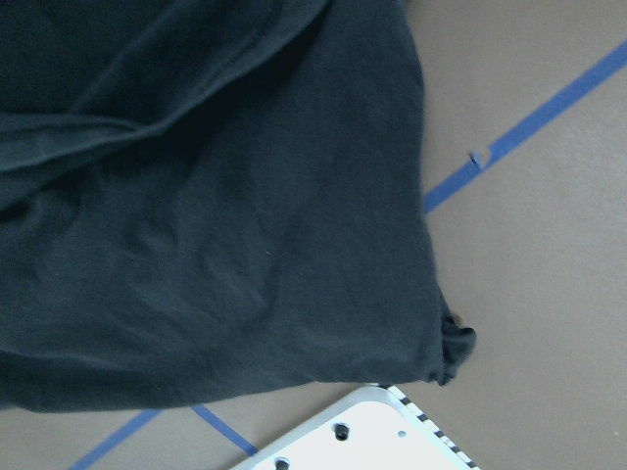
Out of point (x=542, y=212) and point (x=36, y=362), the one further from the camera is point (x=36, y=362).
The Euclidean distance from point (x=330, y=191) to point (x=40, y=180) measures 0.153 metres.
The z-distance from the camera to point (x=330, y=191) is 0.251 metres.
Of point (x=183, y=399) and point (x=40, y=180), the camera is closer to point (x=40, y=180).
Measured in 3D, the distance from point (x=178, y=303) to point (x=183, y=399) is 0.098 metres.
